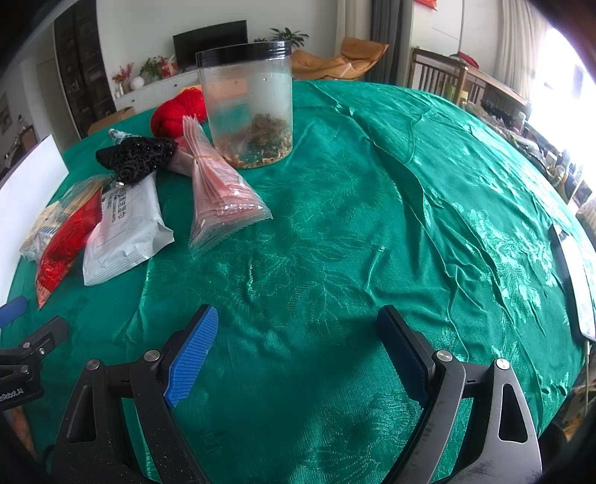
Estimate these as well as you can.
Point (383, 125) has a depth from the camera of 26.7 centimeters.
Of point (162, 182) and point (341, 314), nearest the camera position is point (341, 314).
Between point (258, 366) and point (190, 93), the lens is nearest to point (258, 366).
